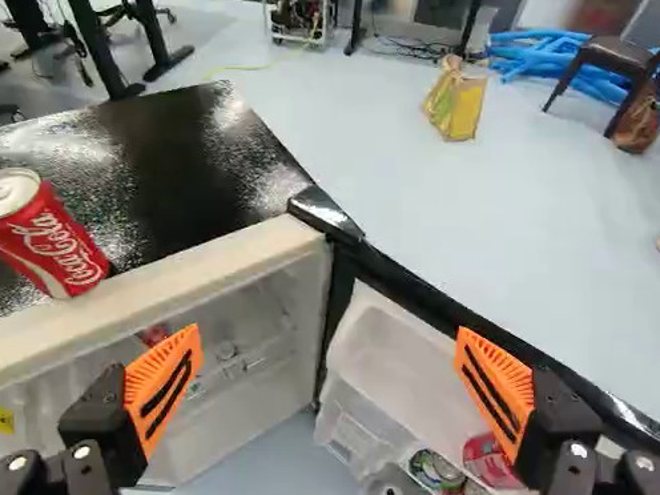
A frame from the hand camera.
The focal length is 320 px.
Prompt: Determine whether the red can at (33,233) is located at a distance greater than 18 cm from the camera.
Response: Yes

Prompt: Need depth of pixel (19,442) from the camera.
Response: 34.8 cm

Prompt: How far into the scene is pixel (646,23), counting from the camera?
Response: 251.2 cm

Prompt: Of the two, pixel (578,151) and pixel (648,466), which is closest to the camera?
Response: Pixel (648,466)

